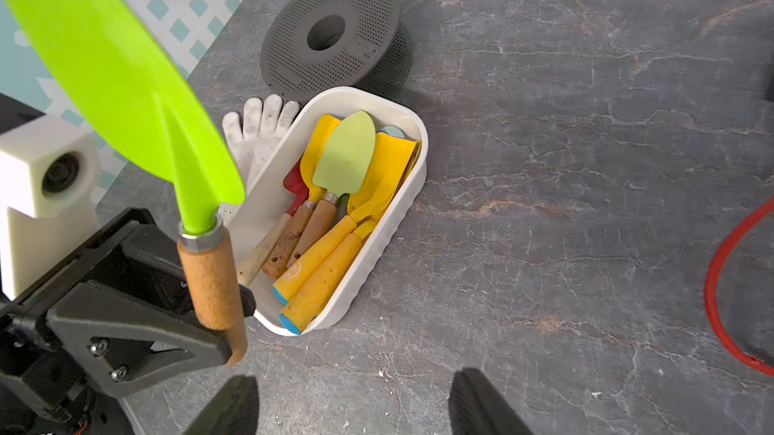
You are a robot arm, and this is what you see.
can u tell if the shallow white tub at (419, 155) is left or right of gripper
Tell me briefly.

From the hand's current position, the shallow white tub at (419, 155) is to the right.

The shallow white tub at (419, 155): still ahead of the fingertips after they advance 50 cm in the direction they face? Reply YES or NO.

NO.

